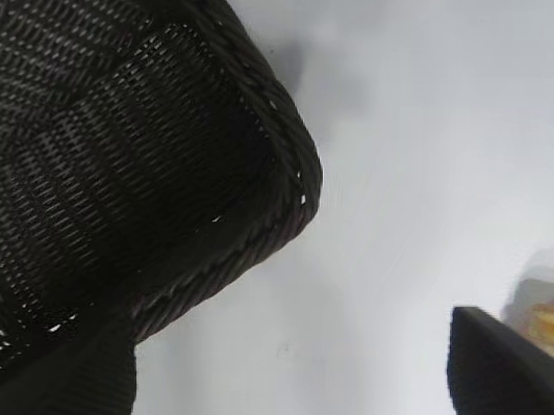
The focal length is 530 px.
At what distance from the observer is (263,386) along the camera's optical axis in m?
0.334

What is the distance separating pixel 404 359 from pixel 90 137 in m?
0.238

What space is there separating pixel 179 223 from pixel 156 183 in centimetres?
2.9

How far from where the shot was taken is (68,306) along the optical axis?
0.345 meters

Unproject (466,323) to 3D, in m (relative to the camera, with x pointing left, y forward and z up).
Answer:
(-0.039, 0.110, -0.024)

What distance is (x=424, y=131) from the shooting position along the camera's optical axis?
31.3cm

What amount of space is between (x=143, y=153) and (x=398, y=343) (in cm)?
19.5

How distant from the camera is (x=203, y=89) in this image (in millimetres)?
328

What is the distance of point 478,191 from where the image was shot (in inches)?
12.07

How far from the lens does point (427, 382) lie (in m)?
0.314

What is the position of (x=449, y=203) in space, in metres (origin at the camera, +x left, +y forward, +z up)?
(-0.100, 0.310, 0.002)

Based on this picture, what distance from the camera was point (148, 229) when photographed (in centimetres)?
33.6

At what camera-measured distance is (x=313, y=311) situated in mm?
327

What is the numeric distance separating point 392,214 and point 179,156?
13.5 cm

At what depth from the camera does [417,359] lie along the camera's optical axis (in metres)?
0.315

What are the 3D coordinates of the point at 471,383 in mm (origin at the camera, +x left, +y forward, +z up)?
(-39, 109, -36)

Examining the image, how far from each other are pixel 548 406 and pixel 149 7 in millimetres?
306

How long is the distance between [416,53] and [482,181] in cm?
8.4
